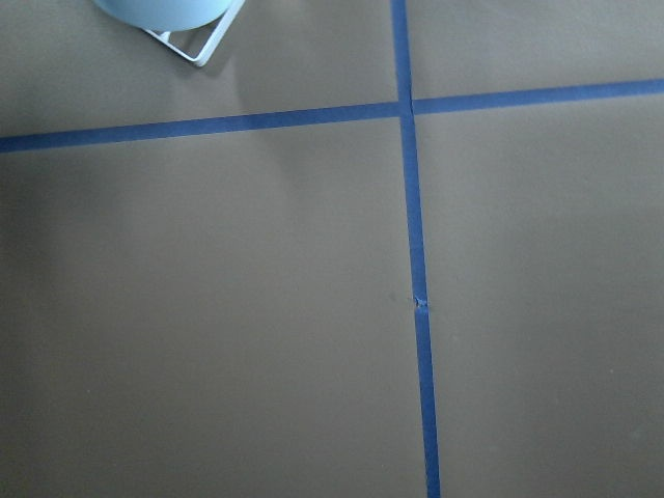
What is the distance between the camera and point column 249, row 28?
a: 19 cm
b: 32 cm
b
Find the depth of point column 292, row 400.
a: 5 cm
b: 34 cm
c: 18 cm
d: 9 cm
b
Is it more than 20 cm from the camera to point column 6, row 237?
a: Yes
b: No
a
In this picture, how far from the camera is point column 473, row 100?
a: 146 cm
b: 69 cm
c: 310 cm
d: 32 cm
d
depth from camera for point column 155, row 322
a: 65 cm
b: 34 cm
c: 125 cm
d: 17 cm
b
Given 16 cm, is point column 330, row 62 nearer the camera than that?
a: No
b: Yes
a
